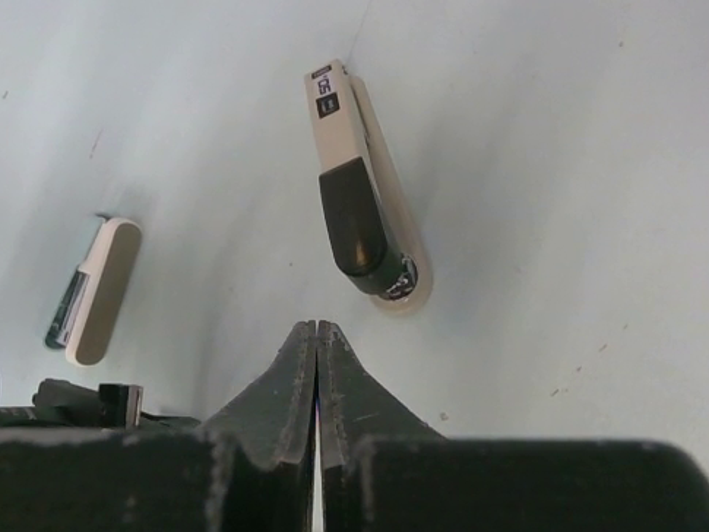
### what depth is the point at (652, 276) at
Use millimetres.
Approx. 279 millimetres

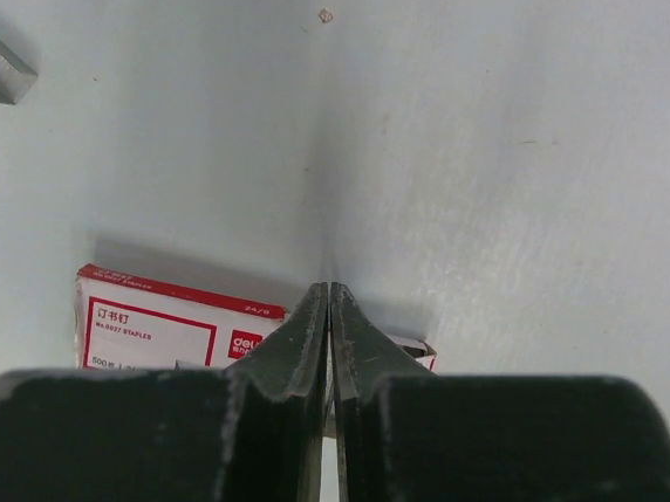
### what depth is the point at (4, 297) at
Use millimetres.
Approx. 158 millimetres

